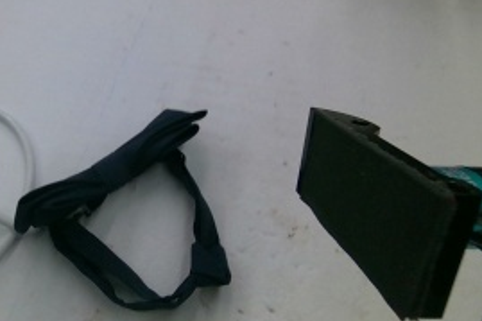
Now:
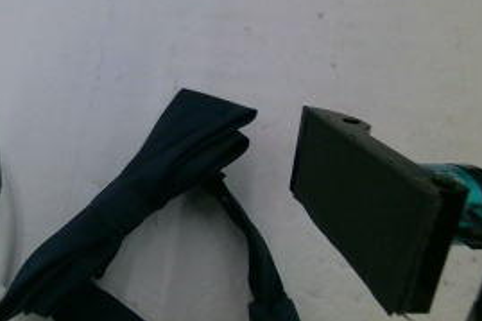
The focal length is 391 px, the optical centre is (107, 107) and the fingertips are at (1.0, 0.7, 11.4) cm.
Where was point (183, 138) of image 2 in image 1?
[154, 127]
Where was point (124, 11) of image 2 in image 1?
[134, 59]
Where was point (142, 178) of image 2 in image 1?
[126, 152]
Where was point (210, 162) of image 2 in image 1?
[169, 141]
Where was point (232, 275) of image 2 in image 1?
[185, 231]
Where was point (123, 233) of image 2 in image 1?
[110, 187]
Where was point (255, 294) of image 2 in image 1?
[196, 237]
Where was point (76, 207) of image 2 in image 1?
[80, 169]
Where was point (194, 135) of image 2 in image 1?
[165, 125]
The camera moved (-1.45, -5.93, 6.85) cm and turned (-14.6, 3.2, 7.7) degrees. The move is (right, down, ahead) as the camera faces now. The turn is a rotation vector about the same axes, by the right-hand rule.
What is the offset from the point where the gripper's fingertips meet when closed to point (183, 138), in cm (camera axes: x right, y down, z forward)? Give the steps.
Same point in image 1: (154, 127)
Lens distortion: small
Corrected for the turn = (154, 127) rotated by (14.6, -3.2, -7.7) degrees = (128, 21)
Disparity in y = 21 − 138 = -117 px
Pixels from centre = 21 − 107 = -86 px
Depth = (focal length × move down − pixels from centre × move ahead) / disparity = (391 × (-5.93) − (-86) × 6.85) / (-117) = (-2318.63 − (-589.1)) / (-117) = -1729.53 / (-117) = 14.8 cm
Right of the camera = (x − centre x) × depth / focal length = (183 − 107) × 14.8 / 391 = 2.9 cm
Down from the camera = (y − centre y) × depth / focal length = (138 − 107) × 14.8 / 391 = 1.2 cm
Offset = (right, down, depth) − fingertips = (2.9, 1.2, 14.8) − (1.0, 0.7, 11.4) = (1.9, 0.5, 3.4) cm
Is that point where the fingertips would close? no
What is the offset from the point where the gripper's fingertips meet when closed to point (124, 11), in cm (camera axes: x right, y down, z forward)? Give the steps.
Same point in image 1: (134, 59)
Lens distortion: small
Corrected for the turn = (134, 59) rotated by (14.6, -3.2, -7.7) degrees = (99, -49)
Disparity in y = -49 − 11 = -60 px
Pixels from centre = -49 − 107 = -156 px
Depth = (focal length × move down − pixels from centre × move ahead) / disparity = (391 × (-5.93) − (-156) × 6.85) / (-60) = (-2318.63 − (-1068.6)) / (-60) = -1250.03 / (-60) = 20.8 cm
Right of the camera = (x − centre x) × depth / focal length = (124 − 107) × 20.8 / 391 = 0.9 cm
Down from the camera = (y − centre y) × depth / focal length = (11 − 107) × 20.8 / 391 = -5.1 cm
Offset = (right, down, depth) − fingertips = (0.9, -5.1, 20.8) − (1.0, 0.7, 11.4) = (-0.1, -5.8, 9.4) cm
Is that point where the fingertips would close? no
